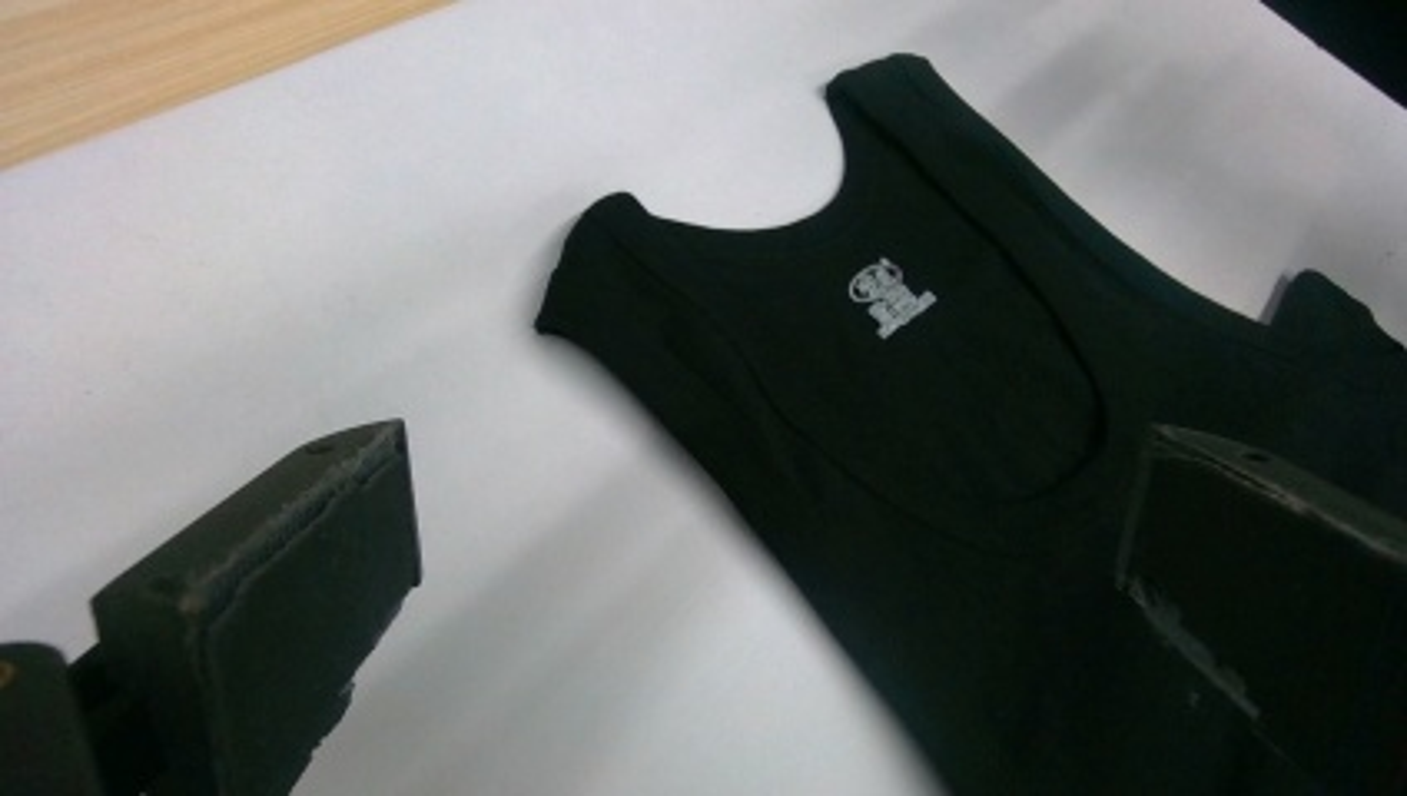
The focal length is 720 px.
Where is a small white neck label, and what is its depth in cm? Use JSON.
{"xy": [894, 300], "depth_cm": 24.2}
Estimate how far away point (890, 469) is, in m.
0.21
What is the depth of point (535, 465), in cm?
18.7
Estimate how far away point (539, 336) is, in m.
0.20
